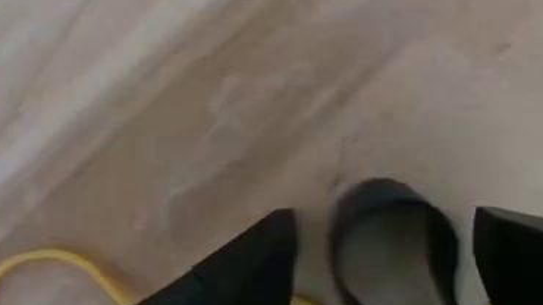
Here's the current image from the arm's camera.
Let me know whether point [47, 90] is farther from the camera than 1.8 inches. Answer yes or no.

Yes

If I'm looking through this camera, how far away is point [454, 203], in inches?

Approximately 4.1 inches

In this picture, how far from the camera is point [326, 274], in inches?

Approximately 4.2 inches

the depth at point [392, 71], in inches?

Approximately 4.0 inches

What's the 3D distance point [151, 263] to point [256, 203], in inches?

Approximately 1.0 inches

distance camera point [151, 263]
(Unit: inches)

Approximately 4.2 inches

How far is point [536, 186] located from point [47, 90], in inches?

Approximately 4.3 inches

